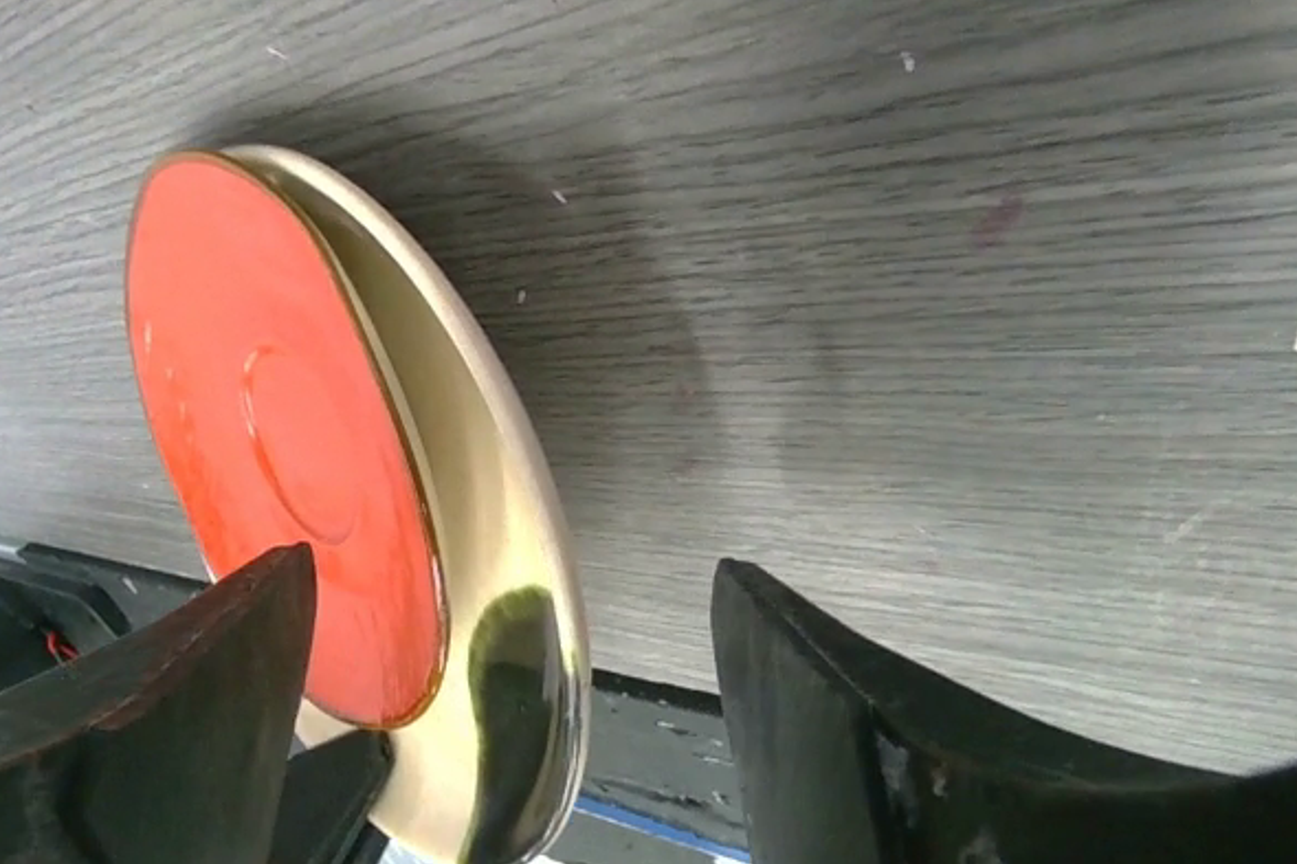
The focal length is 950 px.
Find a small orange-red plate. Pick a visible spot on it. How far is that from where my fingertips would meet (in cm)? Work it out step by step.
Where the fingertips would meet: pixel (507, 579), depth ≈ 14.9 cm
Small orange-red plate: pixel (238, 396), depth ≈ 18.3 cm
Ahead = object depth - fingertip depth = 18.3 - 14.9 = 3.4 cm
Right of the fingertips ≈ -5.3 cm
Down from the fingertips ≈ -3.1 cm
Total distance = √(ahead² + right² + down²) = √(3.4² + (-5.3)² + (-3.1)²) = 7.0 cm
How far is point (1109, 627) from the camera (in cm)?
15.0
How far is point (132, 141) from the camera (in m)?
0.202
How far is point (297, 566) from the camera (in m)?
0.141
